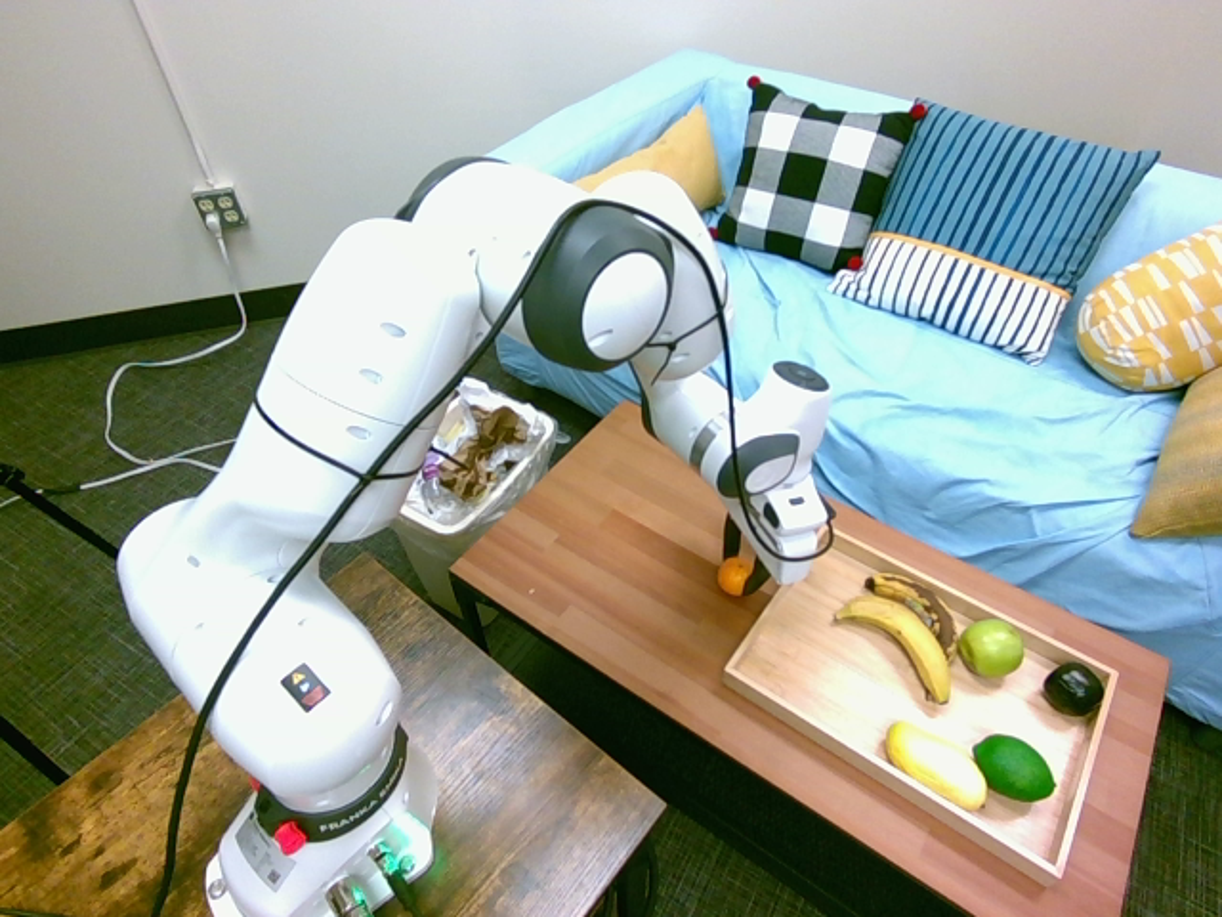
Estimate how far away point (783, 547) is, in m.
0.931
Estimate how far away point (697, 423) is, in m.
0.860
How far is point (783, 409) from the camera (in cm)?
84.7
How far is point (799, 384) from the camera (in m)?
0.852
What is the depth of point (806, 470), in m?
0.932
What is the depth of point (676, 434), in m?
0.878
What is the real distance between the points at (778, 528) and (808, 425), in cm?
13.4
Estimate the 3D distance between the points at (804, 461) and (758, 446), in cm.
11.8
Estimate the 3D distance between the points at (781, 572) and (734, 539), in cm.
14.2
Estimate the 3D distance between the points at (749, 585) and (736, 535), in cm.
7.2
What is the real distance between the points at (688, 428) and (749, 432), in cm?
7.1
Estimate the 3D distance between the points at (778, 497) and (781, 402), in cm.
13.5
